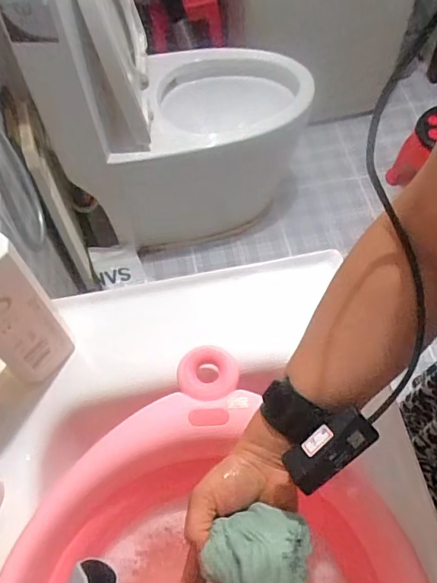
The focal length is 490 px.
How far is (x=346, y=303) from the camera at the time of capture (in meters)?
0.379

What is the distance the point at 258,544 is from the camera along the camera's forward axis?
1.079ft

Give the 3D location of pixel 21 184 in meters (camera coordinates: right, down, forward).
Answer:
(-0.382, -0.201, 0.999)

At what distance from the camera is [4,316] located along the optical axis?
427 millimetres

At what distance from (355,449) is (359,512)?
0.180 metres

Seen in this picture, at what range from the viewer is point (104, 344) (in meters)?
0.597

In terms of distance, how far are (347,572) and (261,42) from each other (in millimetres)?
1652

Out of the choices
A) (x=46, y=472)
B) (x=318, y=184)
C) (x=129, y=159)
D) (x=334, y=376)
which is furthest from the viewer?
(x=318, y=184)

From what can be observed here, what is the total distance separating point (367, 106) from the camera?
5.889 feet

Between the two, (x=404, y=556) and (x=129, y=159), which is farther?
(x=129, y=159)

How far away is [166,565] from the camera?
47.8cm

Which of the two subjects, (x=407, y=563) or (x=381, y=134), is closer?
(x=407, y=563)

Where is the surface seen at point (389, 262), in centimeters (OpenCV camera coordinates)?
(12.5, -2.0, 36.2)

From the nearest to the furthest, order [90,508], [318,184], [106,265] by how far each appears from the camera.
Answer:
[90,508] < [106,265] < [318,184]

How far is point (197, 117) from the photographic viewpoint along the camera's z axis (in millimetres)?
1413

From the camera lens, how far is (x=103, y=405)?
525mm

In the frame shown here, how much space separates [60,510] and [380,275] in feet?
1.120

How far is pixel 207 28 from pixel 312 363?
1.604m

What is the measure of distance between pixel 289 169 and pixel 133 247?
55.6cm

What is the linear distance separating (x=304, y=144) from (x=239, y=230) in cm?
35.2

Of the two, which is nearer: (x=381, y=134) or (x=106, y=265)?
(x=106, y=265)

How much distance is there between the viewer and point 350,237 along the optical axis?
1639 millimetres

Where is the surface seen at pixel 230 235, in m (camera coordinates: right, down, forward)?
(0.040, -0.171, 1.616)
